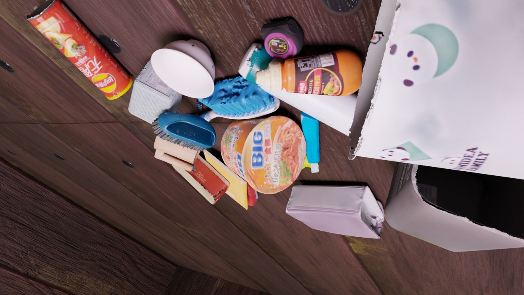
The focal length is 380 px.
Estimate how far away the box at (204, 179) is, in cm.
103.7
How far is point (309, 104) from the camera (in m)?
0.572
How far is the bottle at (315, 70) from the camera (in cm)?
54.1
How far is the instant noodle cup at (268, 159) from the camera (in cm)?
74.7
